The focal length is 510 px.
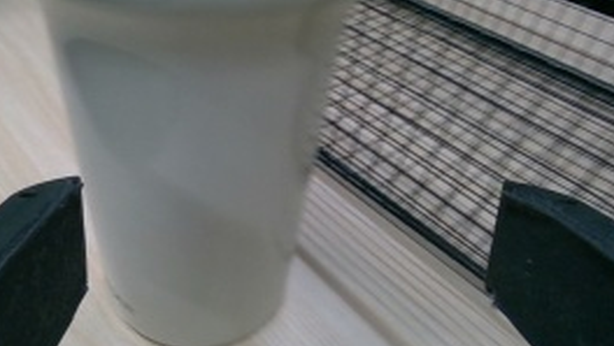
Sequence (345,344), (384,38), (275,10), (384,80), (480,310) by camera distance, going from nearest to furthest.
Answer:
(275,10) < (345,344) < (480,310) < (384,80) < (384,38)

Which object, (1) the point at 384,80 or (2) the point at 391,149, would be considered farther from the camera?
(1) the point at 384,80

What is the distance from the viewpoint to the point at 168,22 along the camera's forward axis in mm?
97

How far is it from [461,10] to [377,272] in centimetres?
31.1

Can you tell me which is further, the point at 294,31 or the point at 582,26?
the point at 582,26

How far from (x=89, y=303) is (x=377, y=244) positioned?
0.433ft

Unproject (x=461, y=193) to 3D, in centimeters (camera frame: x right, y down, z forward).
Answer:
(8.0, 1.1, 27.9)

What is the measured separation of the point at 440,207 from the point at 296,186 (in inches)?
5.15

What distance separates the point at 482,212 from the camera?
270 mm

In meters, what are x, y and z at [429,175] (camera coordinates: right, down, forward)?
(0.065, 0.001, 0.286)

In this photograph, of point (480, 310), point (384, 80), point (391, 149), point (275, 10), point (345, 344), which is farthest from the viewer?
point (384, 80)

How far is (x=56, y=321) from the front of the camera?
0.262 feet

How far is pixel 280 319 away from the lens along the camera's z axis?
20.7 cm

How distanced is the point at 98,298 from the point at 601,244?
0.180 metres

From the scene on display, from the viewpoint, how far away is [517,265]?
9.4cm

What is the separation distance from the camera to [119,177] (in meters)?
0.134

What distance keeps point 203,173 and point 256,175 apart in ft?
0.051

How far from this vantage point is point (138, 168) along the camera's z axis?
0.424 ft

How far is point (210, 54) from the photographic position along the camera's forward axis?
4.17 inches

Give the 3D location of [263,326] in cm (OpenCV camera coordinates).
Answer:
(-1.8, 6.1, 20.2)

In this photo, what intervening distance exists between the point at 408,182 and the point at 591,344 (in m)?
0.203

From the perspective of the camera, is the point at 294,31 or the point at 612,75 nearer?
the point at 294,31

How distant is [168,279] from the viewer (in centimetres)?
16.1
